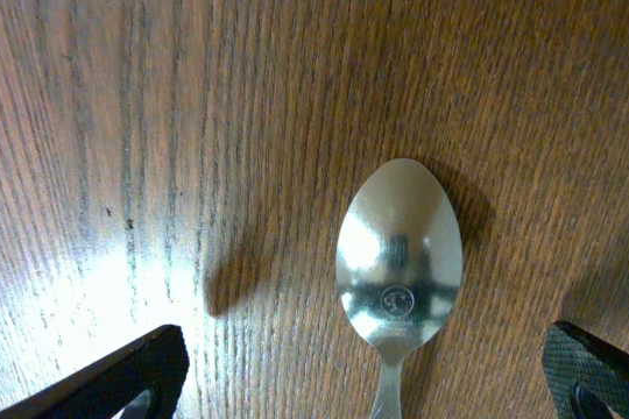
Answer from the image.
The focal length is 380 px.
- What planar nudge makes the fingers point straight at the spoon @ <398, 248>? Report lengths in cm. Round it. Say it as you would aloud.
- right by one centimetre, then up by three centimetres
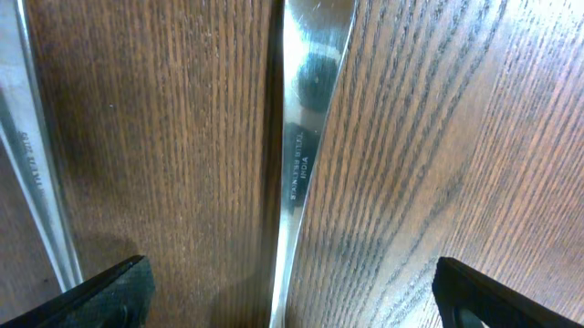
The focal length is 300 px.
- What planar nudge makes the fingers point straight at the shiny metal utensil @ <317, 19>? Report lengths in cm. Round it. Say it as you would aloud.
- right by one centimetre, then up by seven centimetres
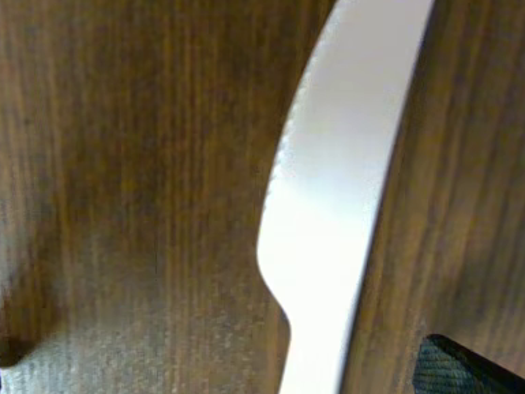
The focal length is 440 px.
- What planar nudge makes the fingers point straight at the white plastic knife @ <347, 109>? Report lengths in cm. Round it. Say it as you would aloud.
- right by three centimetres, then up by five centimetres
